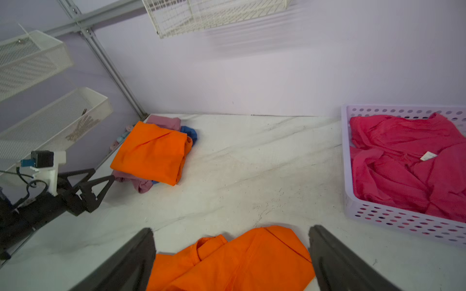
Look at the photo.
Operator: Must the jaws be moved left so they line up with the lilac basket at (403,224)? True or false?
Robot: False
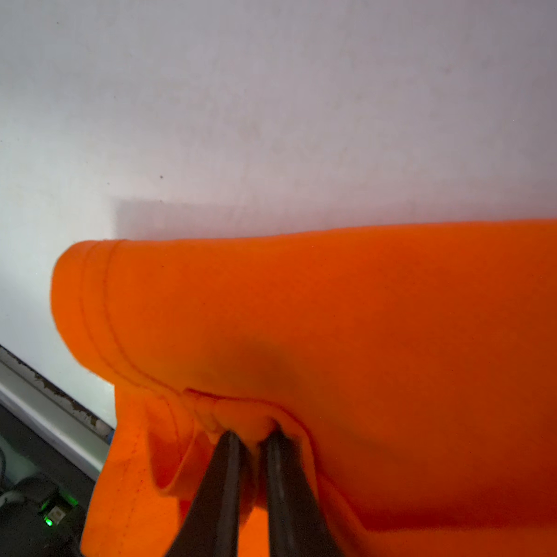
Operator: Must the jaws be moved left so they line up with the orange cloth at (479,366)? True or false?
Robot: False
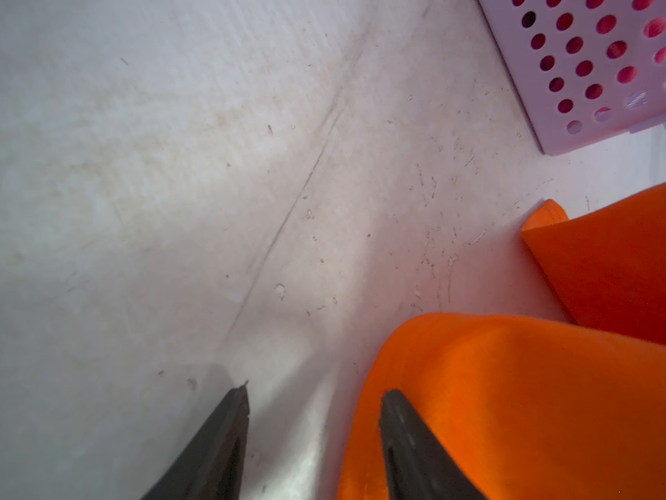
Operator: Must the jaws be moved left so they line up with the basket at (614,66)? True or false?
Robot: False
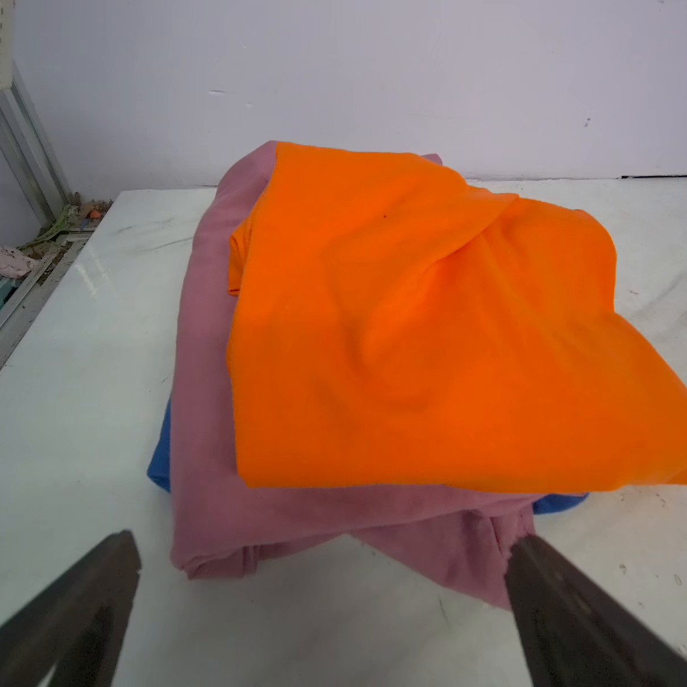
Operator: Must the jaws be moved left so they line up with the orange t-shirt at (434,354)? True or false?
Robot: False
